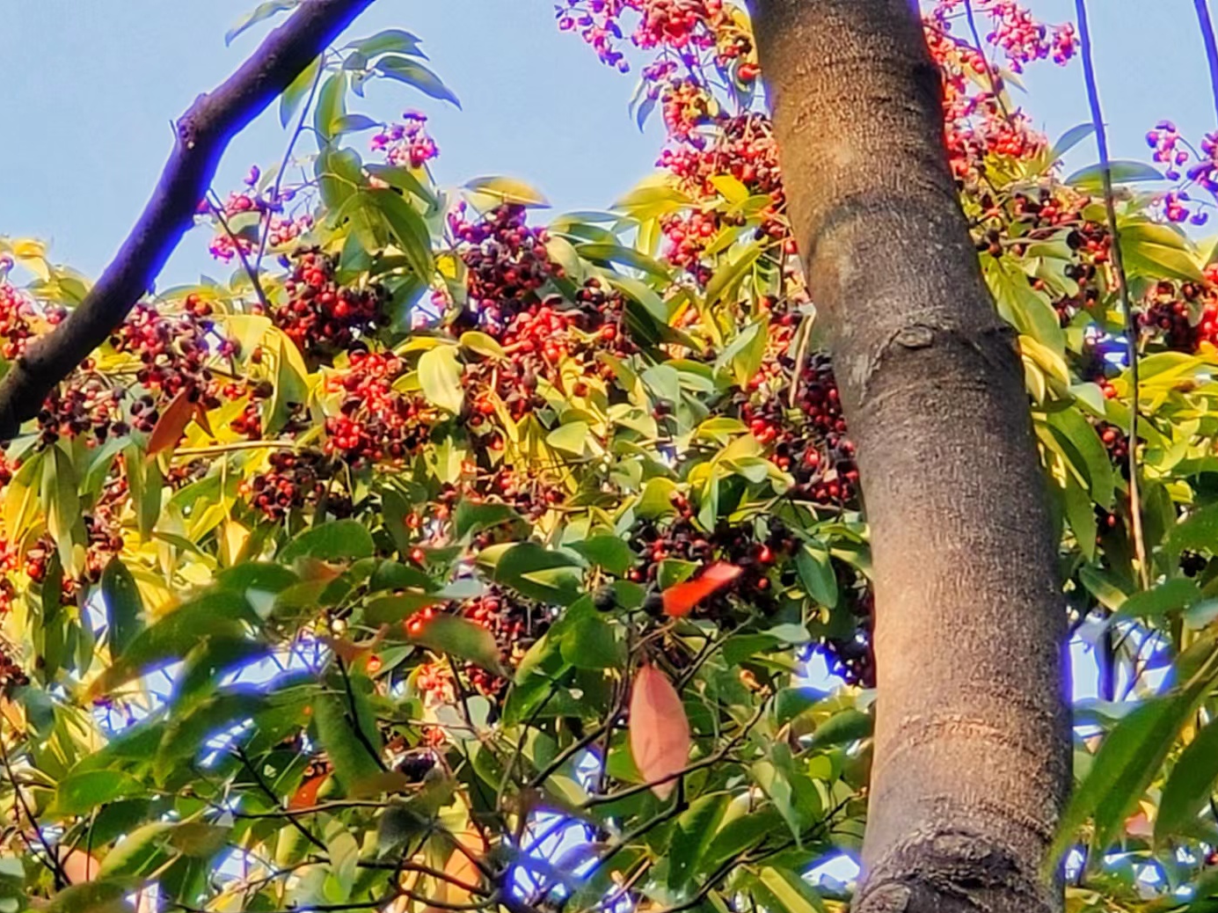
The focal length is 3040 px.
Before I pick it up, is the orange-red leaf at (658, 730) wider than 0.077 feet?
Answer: yes
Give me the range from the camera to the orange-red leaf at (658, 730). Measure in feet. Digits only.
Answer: 5.8
